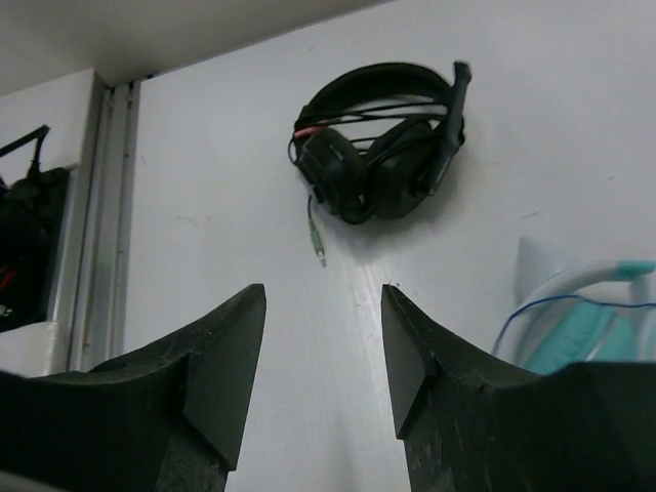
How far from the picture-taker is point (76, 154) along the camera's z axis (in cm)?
49.3

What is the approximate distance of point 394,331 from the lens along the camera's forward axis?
119 millimetres

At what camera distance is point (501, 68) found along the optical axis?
0.439 m

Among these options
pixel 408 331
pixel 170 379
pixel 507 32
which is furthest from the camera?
pixel 507 32

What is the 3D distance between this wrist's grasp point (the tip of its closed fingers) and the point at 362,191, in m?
0.186

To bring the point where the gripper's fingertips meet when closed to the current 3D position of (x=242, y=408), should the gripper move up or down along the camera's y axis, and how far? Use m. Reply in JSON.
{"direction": "down", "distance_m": 0.029}

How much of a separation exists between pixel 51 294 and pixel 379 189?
1.115 feet

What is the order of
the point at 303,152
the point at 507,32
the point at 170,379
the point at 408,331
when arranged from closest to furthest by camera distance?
the point at 170,379 → the point at 408,331 → the point at 303,152 → the point at 507,32

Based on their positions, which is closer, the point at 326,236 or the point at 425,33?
the point at 326,236

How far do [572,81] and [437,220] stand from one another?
0.719 feet

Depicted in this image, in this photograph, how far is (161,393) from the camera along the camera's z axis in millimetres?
65

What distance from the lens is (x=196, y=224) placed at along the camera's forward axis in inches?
16.17

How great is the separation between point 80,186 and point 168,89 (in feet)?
0.558

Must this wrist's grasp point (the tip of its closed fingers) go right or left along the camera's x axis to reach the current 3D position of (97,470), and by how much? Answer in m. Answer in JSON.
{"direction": "left", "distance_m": 0.026}

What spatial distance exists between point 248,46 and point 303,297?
390mm

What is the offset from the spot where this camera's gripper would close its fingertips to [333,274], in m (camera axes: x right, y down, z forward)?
(0.003, 0.008, 0.205)

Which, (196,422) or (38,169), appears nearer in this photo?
(196,422)

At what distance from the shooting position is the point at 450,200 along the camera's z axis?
37.0 cm

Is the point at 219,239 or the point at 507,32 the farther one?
the point at 507,32

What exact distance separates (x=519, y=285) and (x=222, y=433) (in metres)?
0.280

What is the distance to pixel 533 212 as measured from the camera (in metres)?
0.348

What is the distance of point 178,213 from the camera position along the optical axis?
0.424m

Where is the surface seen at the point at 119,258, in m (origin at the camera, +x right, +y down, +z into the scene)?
(-0.228, 0.016, 0.418)

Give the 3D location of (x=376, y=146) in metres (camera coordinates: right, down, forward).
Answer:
(0.032, -0.079, 0.326)

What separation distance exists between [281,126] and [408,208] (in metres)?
0.198

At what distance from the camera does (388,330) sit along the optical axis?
0.428 feet

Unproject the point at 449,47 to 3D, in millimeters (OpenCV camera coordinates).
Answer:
(133, -231, 471)
